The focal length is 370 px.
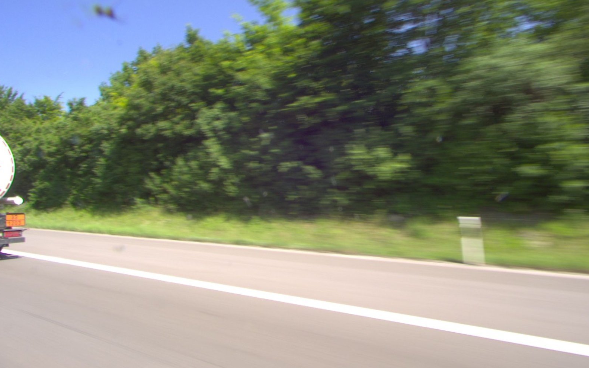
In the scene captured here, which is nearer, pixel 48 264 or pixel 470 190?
pixel 48 264

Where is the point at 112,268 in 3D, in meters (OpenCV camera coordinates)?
(-3.96, 1.79, 8.01)

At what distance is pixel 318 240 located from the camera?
12743mm

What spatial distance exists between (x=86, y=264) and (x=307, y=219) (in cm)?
837

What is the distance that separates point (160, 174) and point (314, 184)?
1246cm

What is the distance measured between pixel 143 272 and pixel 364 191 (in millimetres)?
8674

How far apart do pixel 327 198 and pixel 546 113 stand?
7735 mm

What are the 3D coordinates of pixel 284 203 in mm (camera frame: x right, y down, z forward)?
(-457, 829, 16076)

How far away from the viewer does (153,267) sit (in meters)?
8.04

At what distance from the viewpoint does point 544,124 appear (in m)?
10.6

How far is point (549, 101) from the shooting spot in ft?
37.6

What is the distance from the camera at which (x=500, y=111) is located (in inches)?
506

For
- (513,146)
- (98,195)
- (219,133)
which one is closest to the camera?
(513,146)

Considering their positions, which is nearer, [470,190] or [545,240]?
[545,240]

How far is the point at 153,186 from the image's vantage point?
2092cm

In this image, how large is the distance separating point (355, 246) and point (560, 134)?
6711 millimetres

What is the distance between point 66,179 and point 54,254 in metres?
19.8

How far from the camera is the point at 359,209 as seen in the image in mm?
14022

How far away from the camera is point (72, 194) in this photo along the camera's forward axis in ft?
85.9

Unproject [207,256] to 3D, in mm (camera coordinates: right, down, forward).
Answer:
(-2290, 1842, 9581)

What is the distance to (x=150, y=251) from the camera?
10530 mm

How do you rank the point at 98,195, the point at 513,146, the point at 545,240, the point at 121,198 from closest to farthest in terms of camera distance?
the point at 545,240 < the point at 513,146 < the point at 121,198 < the point at 98,195

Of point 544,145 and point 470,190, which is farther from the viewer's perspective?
point 470,190
